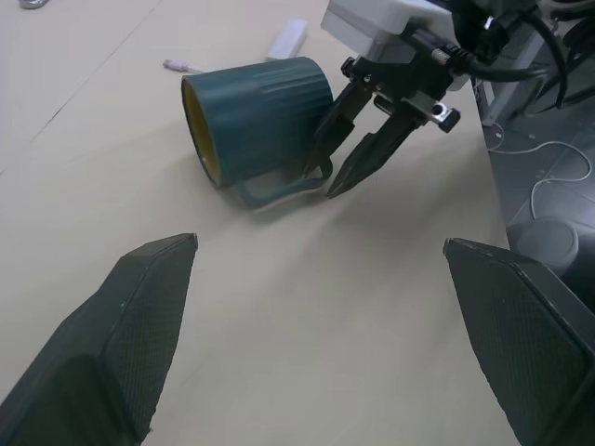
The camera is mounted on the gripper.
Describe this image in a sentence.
A dark teal mug lies on its side on a pale tabletop, with another robot gripper reaching in at its handle and the camera's own dark gripper fingers at the lower edges.
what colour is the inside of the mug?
Yellow
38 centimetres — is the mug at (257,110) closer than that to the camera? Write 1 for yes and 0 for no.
1
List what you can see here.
Mug, robot grippers, pale table, cables
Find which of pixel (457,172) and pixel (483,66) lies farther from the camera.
Pixel (457,172)
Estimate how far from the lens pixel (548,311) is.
6.3 centimetres
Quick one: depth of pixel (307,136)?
27.2 centimetres
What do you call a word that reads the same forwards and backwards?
A palindrome
